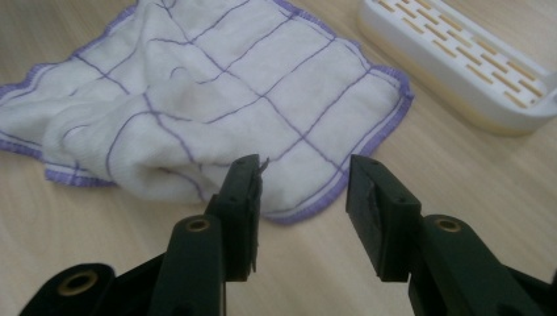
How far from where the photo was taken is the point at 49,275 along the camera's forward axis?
15.6 centimetres

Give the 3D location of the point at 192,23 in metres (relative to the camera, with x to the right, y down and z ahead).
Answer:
(-0.073, -0.115, 0.243)

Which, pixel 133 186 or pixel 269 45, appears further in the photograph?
pixel 269 45

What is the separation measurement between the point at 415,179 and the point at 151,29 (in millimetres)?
236

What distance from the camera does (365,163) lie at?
0.09 metres

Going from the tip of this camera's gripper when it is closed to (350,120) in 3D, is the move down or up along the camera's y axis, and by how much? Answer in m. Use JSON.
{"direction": "up", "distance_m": 0.033}

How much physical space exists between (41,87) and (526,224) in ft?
1.12

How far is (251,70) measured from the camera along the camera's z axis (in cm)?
22.0

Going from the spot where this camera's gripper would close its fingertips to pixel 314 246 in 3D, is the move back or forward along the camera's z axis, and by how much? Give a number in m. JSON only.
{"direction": "forward", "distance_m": 0.051}

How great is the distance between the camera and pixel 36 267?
0.519 ft

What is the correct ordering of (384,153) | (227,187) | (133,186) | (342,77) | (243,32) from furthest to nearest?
1. (243,32)
2. (342,77)
3. (384,153)
4. (133,186)
5. (227,187)

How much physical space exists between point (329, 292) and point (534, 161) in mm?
161

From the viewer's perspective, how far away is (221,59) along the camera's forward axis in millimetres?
225

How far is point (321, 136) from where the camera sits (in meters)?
0.20

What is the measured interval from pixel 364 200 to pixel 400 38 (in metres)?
0.17

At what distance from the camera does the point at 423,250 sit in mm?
65

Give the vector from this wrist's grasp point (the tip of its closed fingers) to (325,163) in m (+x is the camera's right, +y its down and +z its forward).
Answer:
(0.022, -0.003, 0.073)

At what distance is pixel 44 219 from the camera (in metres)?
0.17

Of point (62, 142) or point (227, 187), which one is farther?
point (62, 142)

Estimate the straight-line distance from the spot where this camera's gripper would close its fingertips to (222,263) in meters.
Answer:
0.06

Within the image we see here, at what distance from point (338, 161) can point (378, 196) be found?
10.9 cm

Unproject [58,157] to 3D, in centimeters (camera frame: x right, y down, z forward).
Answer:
(-14.2, 0.0, 18.3)

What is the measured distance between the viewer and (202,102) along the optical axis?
0.21 metres

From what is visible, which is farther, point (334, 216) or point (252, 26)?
point (252, 26)

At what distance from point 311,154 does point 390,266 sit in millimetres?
118

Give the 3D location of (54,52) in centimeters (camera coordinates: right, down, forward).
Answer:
(-18.0, -8.5, 22.8)

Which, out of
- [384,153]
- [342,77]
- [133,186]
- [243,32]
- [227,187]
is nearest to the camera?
[227,187]
